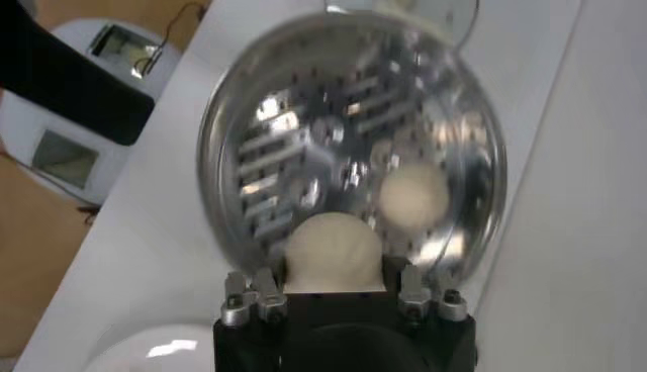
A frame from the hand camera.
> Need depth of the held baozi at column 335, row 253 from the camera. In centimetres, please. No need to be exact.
23 centimetres
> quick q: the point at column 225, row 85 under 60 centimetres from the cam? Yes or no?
yes
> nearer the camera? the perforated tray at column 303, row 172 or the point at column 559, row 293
the perforated tray at column 303, row 172
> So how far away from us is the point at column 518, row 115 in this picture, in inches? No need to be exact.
23 inches
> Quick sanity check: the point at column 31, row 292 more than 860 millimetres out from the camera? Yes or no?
yes
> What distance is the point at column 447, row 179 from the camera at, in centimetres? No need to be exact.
39 centimetres
